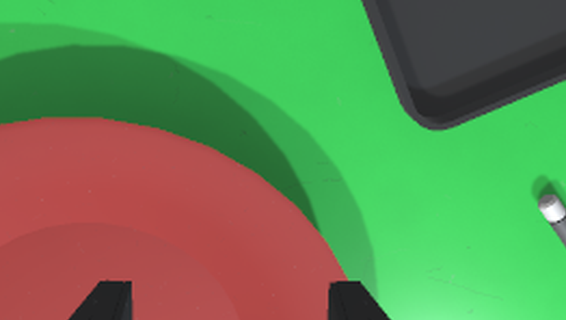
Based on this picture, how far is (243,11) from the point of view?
0.241 metres

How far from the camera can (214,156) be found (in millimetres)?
233

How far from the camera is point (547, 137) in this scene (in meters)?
0.266

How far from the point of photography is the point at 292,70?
9.80 inches

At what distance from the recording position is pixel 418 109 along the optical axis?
0.835ft

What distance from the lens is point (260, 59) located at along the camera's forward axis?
0.247m

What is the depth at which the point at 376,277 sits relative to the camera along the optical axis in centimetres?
27.8
